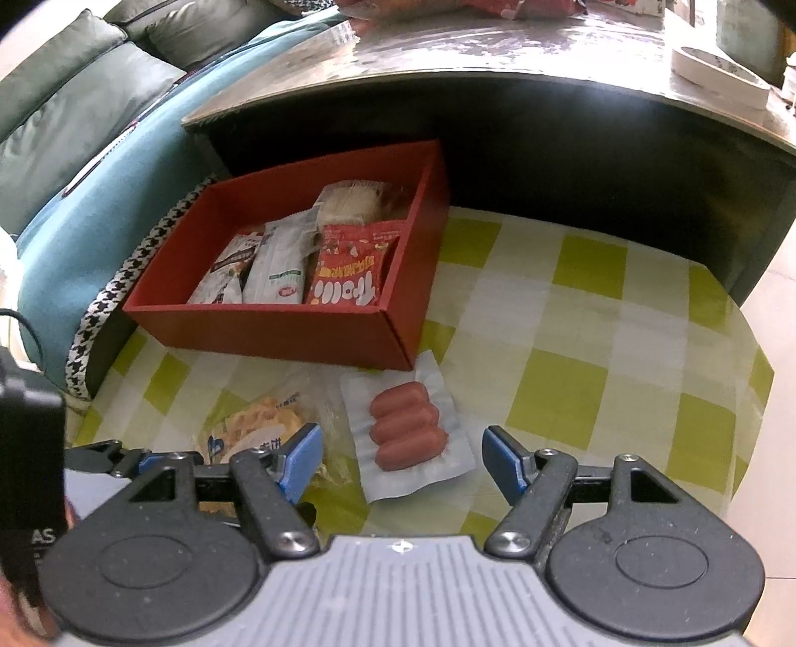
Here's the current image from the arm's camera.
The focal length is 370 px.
width across the sausage pack located at (410,439): 6.8 centimeters
3D distance between the red box located at (379,335) and the green-and-white checked cloth located at (601,347): 14.6 centimeters
distance from camera to the red box: 21.8 centimeters
